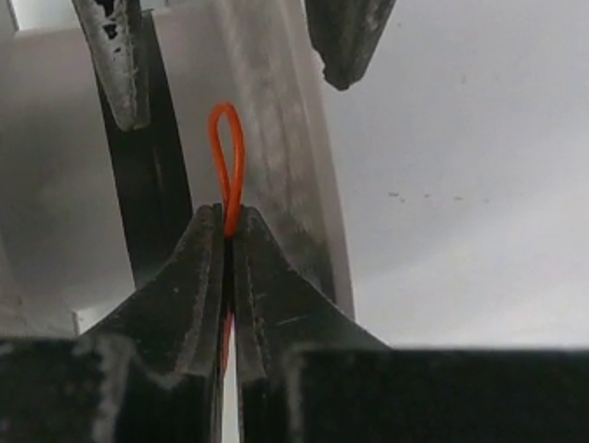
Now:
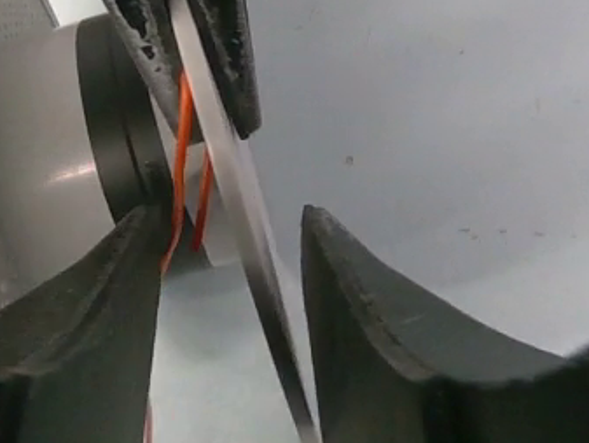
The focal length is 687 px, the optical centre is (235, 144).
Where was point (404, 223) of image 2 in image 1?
[342, 186]
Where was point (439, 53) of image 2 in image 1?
hidden
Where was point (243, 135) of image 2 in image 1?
moved
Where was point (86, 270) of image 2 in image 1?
on the gripper
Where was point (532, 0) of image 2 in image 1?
out of view
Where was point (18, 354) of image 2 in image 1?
on the gripper
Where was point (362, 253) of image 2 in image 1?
on the gripper
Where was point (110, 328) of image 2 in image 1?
on the gripper
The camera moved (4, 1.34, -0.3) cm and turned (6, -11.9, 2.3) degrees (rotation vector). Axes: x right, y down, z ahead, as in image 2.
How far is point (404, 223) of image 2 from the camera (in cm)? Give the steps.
Match in image 1: (342, 186)
Lens distortion: small
Without the rotation = (342, 186) rotated by (-6, 11.9, -2.3) degrees = (501, 256)
Shift in x = 501 - 404 = 97 px
Pixels from centre = 501 - 235 = 266 px
Depth = (focal length * move right - pixels from centre * move ahead) / shift = (687 * 4 - 266 * (-0.3)) / 97 = (2748 - (-79.8)) / 97 = 2827.8 / 97 = 29.2 cm
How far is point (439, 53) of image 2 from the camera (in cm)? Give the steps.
Match in image 1: hidden, so can't triangulate
Depth ≈ 31.0 cm
